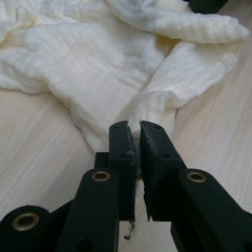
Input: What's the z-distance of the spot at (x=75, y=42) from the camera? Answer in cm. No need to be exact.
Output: ~18 cm
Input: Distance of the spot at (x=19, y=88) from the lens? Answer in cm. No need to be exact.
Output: ~16 cm
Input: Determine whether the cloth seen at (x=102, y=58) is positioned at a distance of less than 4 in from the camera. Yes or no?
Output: no
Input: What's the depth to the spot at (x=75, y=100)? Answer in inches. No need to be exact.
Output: ~6 in
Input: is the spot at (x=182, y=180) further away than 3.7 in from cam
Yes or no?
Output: no
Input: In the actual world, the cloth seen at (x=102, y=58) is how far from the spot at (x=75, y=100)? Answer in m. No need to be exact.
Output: ~0.05 m
